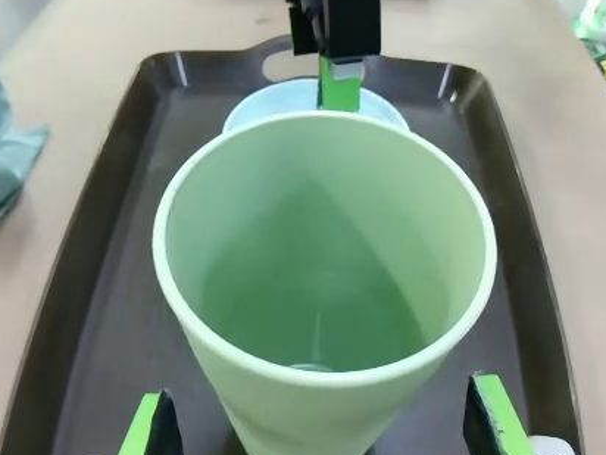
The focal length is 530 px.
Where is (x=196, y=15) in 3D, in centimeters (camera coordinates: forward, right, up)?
(51.6, -10.9, 21.9)

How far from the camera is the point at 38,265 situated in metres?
0.317

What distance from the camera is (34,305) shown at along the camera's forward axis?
0.979ft

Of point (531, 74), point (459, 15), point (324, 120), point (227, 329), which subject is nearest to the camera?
point (324, 120)

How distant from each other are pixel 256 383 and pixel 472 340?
21.1cm

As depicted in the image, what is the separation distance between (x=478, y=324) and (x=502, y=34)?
35.7 centimetres

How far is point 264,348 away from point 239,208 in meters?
0.088

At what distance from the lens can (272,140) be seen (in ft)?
0.532

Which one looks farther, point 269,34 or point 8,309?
point 269,34

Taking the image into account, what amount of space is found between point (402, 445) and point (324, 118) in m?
0.175

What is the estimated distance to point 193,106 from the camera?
0.416 meters

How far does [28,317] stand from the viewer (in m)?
0.293

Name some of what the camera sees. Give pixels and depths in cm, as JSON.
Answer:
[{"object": "pale green cup", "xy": [319, 304], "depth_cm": 22.3}]

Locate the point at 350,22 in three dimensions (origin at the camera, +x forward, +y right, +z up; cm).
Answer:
(25.7, 2.5, 10.3)

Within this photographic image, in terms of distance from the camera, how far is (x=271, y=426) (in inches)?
5.60

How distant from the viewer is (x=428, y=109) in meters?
0.422

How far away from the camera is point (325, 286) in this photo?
215 mm

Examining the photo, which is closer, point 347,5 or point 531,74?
point 347,5
